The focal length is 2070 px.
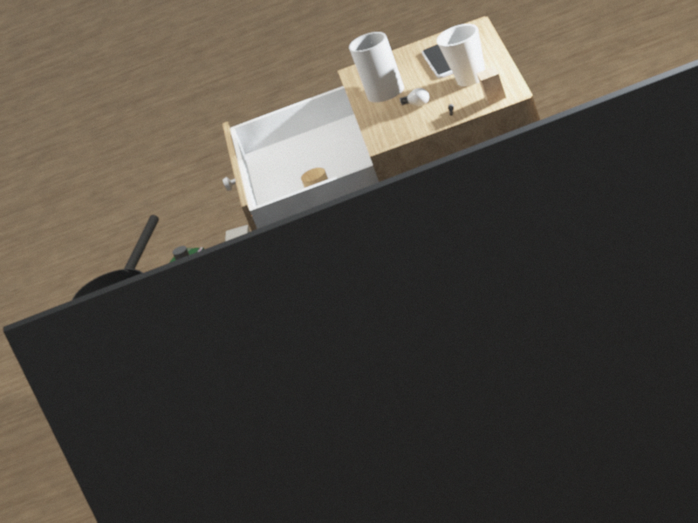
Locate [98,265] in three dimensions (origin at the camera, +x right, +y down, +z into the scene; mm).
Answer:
(-751, 12, 6205)

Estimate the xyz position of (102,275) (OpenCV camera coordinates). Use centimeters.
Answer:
(-53.1, 3.1, 446.1)

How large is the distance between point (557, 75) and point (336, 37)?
1.049m

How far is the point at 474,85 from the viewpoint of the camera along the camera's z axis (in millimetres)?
3971

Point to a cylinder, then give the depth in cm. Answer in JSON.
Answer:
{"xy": [313, 177], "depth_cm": 401.1}

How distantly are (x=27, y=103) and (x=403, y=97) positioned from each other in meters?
3.657

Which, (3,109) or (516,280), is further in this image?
(3,109)

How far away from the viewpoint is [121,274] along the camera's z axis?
4.459 metres

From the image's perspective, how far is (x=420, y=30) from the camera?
6878 mm

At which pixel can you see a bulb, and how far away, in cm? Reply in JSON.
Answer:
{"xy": [415, 98], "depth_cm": 395.1}

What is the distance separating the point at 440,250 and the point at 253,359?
394 millimetres

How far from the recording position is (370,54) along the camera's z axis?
3.990 meters

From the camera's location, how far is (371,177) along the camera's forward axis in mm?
3902

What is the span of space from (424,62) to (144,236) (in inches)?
30.96

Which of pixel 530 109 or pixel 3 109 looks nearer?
pixel 530 109

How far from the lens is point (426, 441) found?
391.8 cm

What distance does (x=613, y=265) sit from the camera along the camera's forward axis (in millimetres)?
3815

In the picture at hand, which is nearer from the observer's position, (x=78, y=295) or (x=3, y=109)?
(x=78, y=295)

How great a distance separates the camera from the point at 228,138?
13.651 feet
